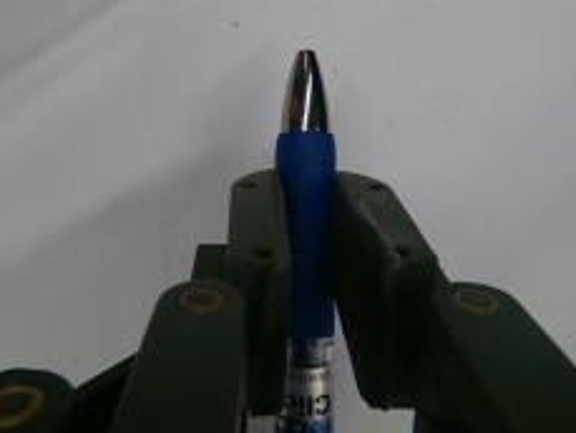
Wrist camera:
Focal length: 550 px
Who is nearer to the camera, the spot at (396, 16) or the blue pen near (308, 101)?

blue pen near (308, 101)

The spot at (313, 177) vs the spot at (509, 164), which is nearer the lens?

spot at (313, 177)

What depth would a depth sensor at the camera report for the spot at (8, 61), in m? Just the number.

0.116

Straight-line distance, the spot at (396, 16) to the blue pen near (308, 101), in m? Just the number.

0.063

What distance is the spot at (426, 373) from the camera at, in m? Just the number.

0.075

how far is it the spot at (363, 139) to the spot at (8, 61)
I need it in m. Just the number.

0.083

